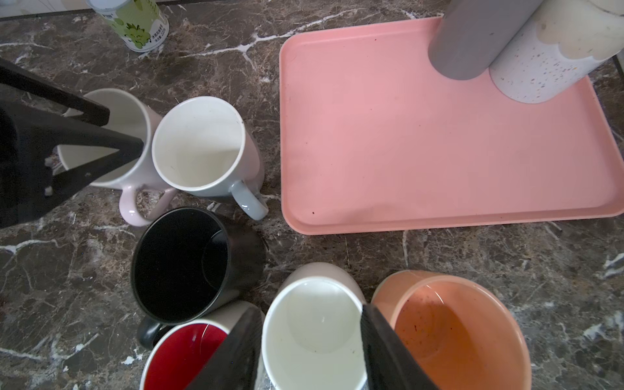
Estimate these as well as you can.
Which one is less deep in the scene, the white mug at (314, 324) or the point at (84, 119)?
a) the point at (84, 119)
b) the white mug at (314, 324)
a
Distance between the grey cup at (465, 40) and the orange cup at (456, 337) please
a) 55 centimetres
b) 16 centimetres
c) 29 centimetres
c
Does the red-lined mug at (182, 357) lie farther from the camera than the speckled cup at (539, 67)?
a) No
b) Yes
a
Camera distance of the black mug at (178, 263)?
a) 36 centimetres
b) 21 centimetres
b
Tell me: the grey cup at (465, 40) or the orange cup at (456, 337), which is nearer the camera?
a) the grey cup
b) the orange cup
b
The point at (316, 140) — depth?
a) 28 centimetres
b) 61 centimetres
a
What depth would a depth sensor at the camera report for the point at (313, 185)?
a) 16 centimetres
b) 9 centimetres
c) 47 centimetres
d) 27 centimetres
d
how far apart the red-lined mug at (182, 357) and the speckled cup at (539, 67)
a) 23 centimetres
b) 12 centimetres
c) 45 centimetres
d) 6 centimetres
c
